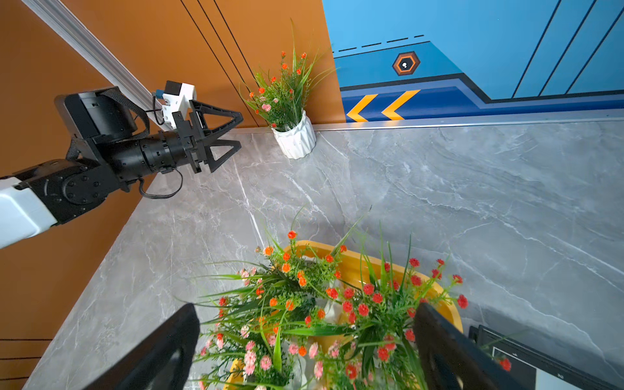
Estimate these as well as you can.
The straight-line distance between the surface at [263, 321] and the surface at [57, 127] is 0.68 m.
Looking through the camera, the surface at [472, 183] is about 0.38 m away.
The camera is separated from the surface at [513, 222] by 0.33 m.
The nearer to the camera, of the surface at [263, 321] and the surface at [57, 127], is the surface at [263, 321].
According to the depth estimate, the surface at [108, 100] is 0.29 m from the camera.
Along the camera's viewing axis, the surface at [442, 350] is 0.08 m out.
